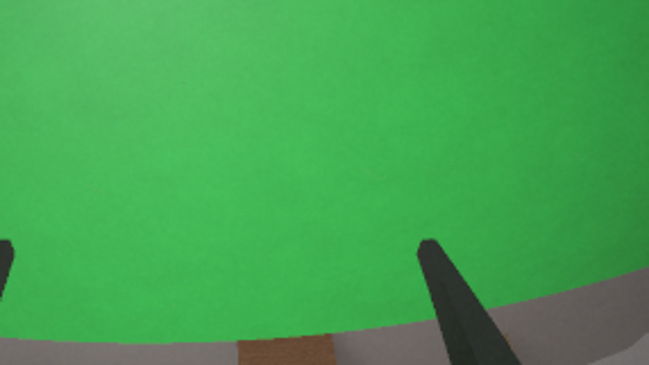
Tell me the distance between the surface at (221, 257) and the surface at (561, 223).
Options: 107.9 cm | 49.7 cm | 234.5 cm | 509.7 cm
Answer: 49.7 cm
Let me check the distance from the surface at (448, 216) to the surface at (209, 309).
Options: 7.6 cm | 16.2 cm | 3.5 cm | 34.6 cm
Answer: 34.6 cm
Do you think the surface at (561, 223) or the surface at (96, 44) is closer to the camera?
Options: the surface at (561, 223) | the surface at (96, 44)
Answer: the surface at (96, 44)
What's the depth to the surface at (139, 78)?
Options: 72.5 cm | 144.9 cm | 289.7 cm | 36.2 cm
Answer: 36.2 cm
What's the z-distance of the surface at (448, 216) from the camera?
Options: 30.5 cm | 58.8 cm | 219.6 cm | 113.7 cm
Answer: 58.8 cm
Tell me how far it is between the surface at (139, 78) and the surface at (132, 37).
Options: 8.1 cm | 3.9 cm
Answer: 3.9 cm
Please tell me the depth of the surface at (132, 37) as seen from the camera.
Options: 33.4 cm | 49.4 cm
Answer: 33.4 cm
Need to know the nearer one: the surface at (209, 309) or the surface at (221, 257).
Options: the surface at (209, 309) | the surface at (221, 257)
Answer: the surface at (221, 257)
